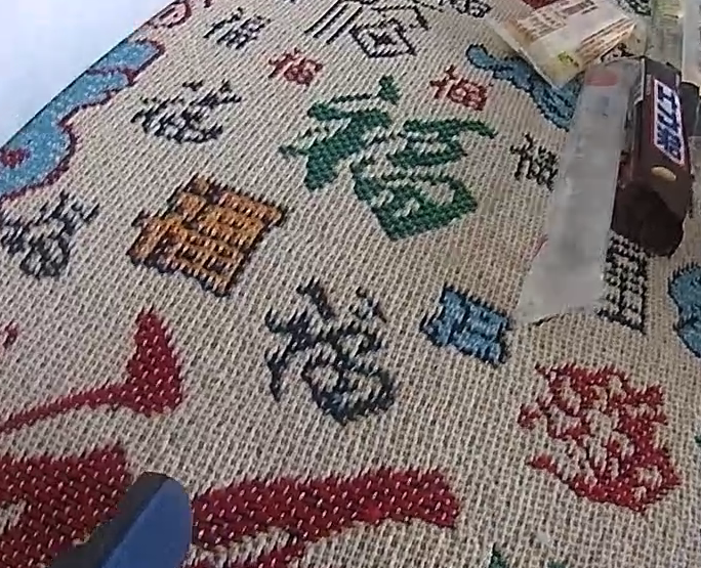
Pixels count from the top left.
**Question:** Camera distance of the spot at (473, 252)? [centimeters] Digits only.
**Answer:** 18.0

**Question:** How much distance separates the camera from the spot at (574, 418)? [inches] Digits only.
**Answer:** 6.1

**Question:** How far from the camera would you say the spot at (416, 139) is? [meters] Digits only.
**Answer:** 0.206

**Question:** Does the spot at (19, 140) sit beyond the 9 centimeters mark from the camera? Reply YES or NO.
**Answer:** YES.

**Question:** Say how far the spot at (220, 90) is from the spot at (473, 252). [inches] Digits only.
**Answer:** 4.0

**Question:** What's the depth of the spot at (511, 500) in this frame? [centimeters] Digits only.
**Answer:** 13.9

